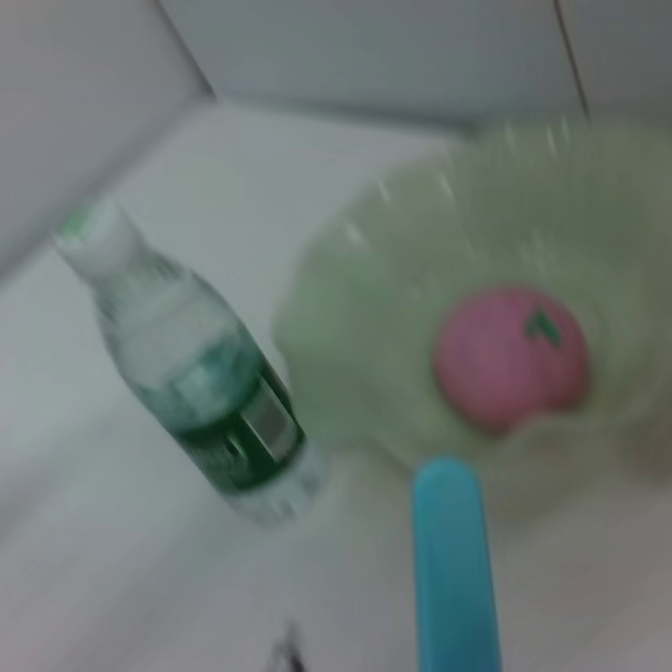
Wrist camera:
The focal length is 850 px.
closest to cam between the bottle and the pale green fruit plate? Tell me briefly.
I'd say the bottle.

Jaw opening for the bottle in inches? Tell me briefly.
2.2 inches or so.

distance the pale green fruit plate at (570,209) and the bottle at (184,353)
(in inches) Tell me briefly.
Somewhere around 8.8 inches.

